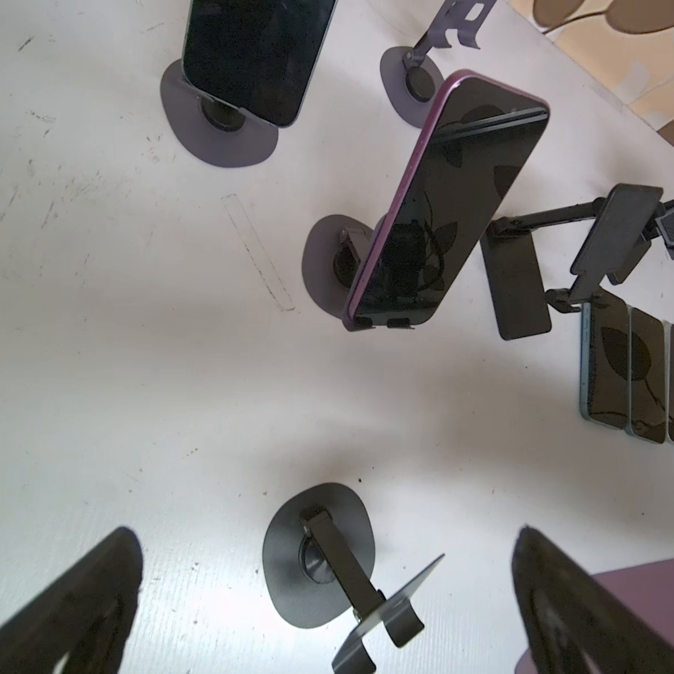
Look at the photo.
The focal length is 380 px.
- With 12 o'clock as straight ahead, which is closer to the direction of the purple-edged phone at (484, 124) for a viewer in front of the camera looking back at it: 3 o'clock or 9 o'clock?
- 9 o'clock.
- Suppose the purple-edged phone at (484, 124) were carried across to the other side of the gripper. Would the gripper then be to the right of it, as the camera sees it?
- Yes.
